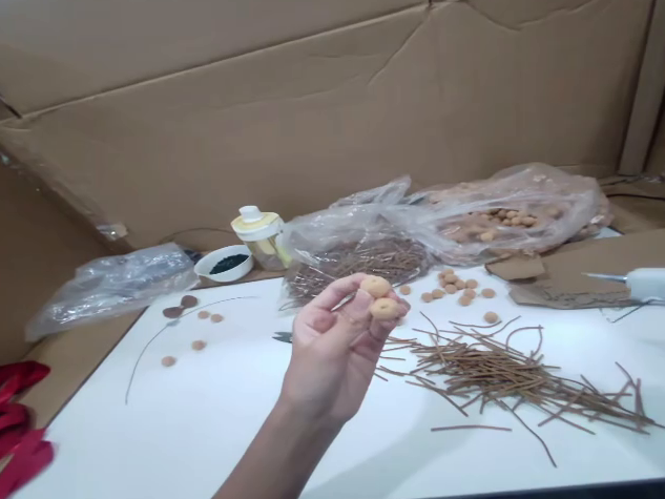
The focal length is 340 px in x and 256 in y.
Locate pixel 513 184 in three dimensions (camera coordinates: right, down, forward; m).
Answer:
(0.270, -0.129, 0.483)

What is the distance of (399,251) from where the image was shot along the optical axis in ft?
1.814

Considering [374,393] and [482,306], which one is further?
[482,306]

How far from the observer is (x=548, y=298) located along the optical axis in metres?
0.427

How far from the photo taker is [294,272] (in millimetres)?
576

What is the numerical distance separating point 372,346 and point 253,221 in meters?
0.448

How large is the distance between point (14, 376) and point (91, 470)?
29.0cm

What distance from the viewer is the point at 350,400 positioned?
217mm

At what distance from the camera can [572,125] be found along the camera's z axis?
588 millimetres

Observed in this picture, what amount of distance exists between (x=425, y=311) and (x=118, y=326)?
560 mm

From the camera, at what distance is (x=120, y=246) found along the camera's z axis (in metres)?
0.803

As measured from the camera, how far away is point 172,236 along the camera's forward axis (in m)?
0.825

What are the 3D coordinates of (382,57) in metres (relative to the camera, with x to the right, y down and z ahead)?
(0.077, -0.396, 0.509)

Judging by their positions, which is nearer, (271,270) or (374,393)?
(374,393)

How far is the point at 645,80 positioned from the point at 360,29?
0.484 meters

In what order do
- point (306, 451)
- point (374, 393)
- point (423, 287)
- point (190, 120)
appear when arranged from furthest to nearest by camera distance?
point (190, 120)
point (423, 287)
point (374, 393)
point (306, 451)

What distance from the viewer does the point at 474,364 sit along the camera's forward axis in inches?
14.58

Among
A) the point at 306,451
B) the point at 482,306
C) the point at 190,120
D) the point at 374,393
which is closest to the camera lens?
the point at 306,451

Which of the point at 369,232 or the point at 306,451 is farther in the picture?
the point at 369,232

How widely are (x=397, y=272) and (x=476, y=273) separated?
12.0 cm

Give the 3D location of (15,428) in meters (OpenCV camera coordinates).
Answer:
(-0.418, 0.315, 0.492)

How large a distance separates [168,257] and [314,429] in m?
0.647

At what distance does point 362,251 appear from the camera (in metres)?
0.535
